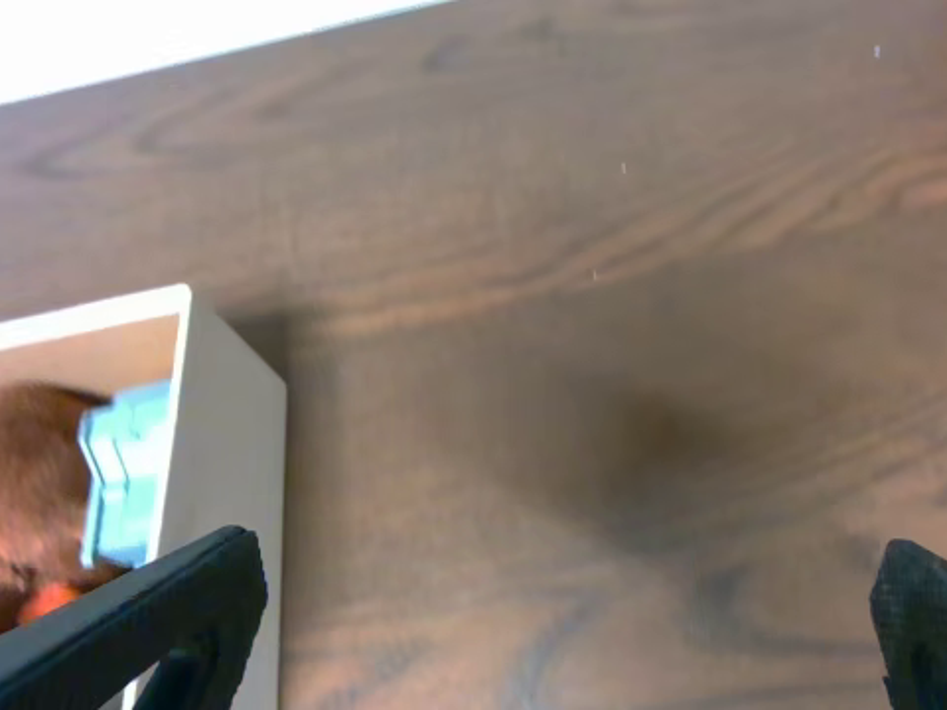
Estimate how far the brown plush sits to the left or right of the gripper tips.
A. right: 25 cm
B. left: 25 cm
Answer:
B.
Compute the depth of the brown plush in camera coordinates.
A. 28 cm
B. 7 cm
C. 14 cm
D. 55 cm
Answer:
A.
